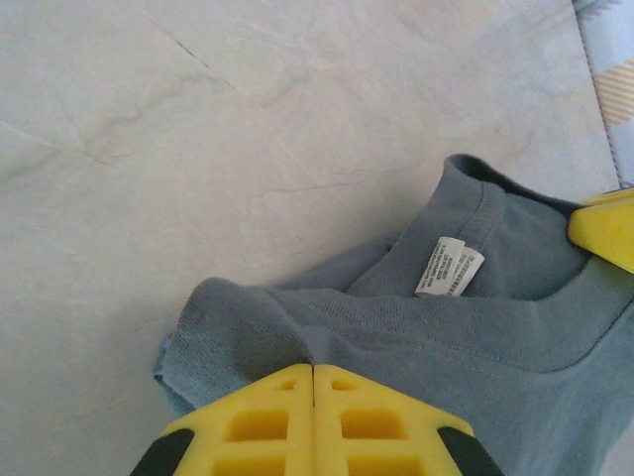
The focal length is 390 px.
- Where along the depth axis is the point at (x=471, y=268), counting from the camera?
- 15.3cm
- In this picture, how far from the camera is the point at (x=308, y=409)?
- 6.9cm
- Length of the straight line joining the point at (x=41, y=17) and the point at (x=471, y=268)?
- 18.7cm
